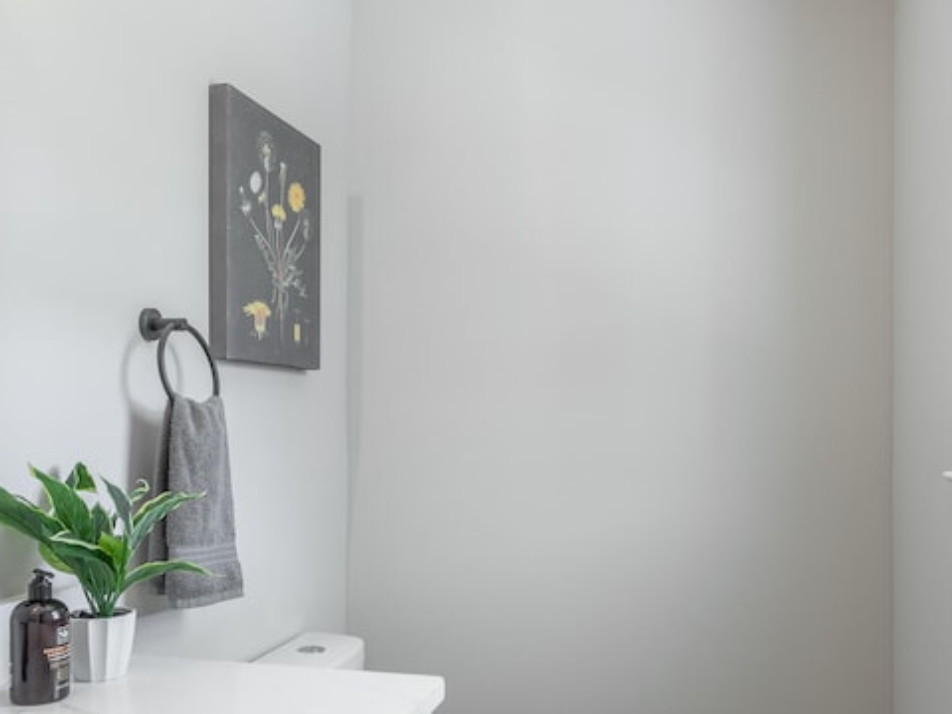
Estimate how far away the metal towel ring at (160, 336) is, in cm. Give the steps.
Opposite edges: (142, 309), (218, 397)
Physical span ≈ 19.0 cm
Span in the image = √((218 - 142)² + (397 - 309)²) = 116 px
Focal length ≈ 1020 px
Distance = focal length · physical span / span in the image = 1020 · 19.0 / 116 = 167.1 cm
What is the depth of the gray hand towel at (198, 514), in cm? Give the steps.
Opposite edges: (179, 394), (201, 608)
Physical span ≈ 35.4 cm
Span in the image = √((201 - 179)² + (608 - 394)²) = 215 px
Distance = focal length · physical span / span in the image = 1020 · 35.4 / 215 = 167.9 cm
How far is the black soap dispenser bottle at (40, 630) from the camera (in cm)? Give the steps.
Opposite edges: (39, 569), (39, 707)
Physical span ≈ 16.6 cm
Span in the image = 707 - 569 = 138 px
Distance = focal length · physical span / span in the image = 1020 · 16.6 / 138 = 122.7 cm
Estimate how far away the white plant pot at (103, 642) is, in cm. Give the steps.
Opposite edges: (87, 612), (88, 684)
Physical span ≈ 9.5 cm
Span in the image = √((88 - 87)² + (684 - 612)²) = 72 px
Distance = focal length · physical span / span in the image = 1020 · 9.5 / 72 = 134.6 cm
